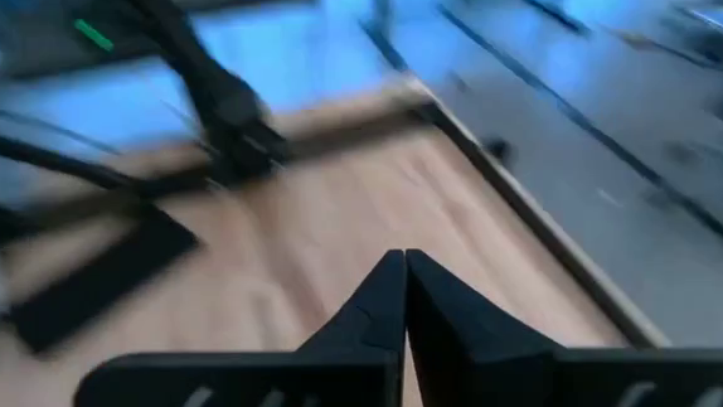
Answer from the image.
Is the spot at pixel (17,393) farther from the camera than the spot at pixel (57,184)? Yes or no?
No.
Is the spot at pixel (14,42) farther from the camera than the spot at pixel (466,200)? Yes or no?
Yes.
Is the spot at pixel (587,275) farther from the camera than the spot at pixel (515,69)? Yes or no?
No.
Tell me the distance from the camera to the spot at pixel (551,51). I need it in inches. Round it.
Looking through the camera, the spot at pixel (551,51) is about 106 inches away.
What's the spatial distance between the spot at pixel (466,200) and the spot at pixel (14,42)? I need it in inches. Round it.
The spot at pixel (14,42) lies at a distance from the spot at pixel (466,200) of about 39 inches.
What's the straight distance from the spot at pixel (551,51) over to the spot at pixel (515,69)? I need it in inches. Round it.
The direct distance between the spot at pixel (551,51) and the spot at pixel (515,69) works out to 15 inches.
